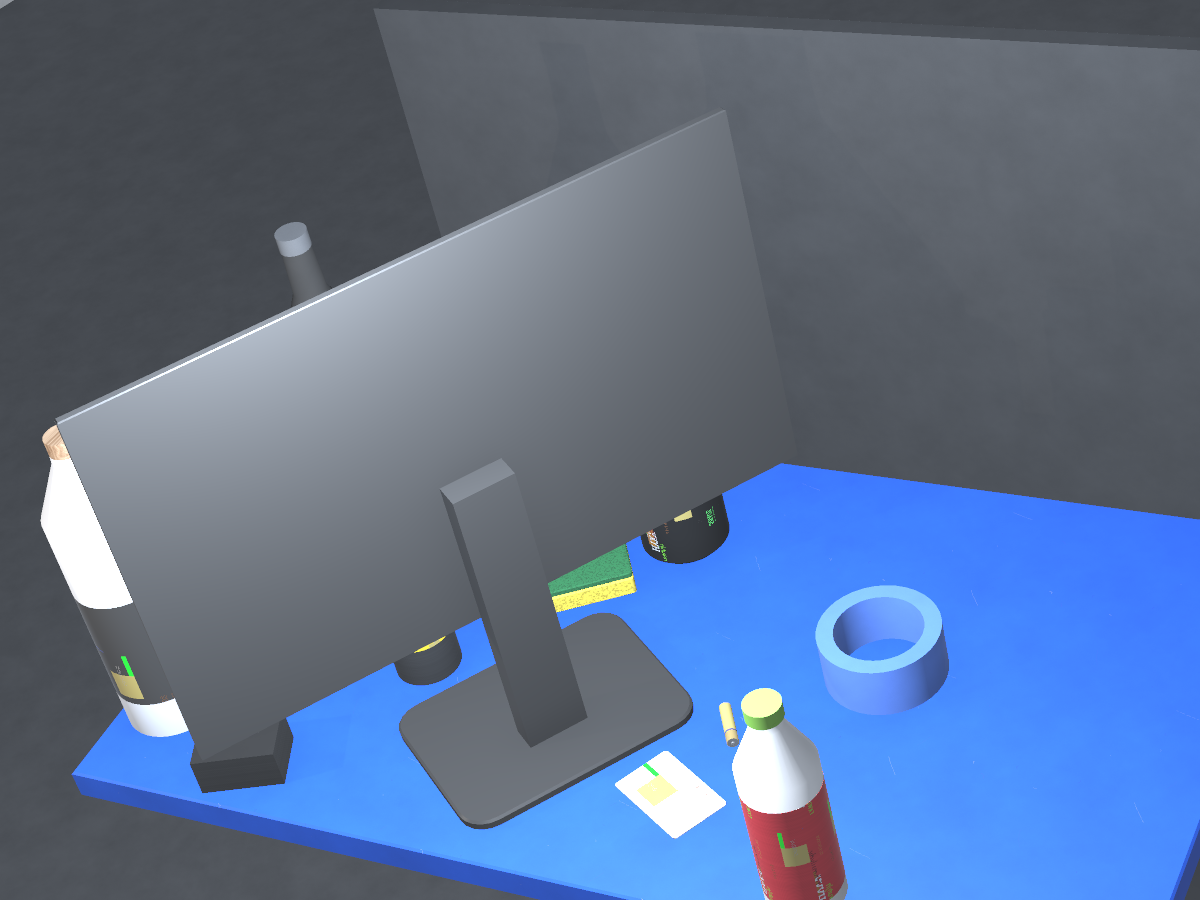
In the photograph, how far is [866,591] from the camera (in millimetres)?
2154

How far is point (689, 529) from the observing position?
2274 millimetres

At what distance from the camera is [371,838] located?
211.9 centimetres

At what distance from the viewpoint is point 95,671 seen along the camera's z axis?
12.276ft

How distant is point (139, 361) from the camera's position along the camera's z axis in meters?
4.355

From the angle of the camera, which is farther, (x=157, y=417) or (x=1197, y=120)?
(x=1197, y=120)

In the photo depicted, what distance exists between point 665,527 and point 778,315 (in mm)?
394

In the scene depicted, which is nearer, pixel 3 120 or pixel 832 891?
pixel 832 891

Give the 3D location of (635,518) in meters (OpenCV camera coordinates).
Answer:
(0.029, 0.056, 2.115)

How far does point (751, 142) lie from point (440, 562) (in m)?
0.628

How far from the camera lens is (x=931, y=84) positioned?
7.618 feet

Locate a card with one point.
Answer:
(670, 794)

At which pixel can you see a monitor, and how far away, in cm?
[453,471], 200.3 cm

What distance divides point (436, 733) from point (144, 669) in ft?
0.860

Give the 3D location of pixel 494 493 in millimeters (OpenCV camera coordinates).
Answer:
(-82, 34, 1998)

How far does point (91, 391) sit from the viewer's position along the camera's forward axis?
14.156ft

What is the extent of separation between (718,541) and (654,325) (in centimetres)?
33.2

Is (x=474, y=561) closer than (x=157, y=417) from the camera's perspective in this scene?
No

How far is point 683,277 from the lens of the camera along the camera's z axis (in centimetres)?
201.7
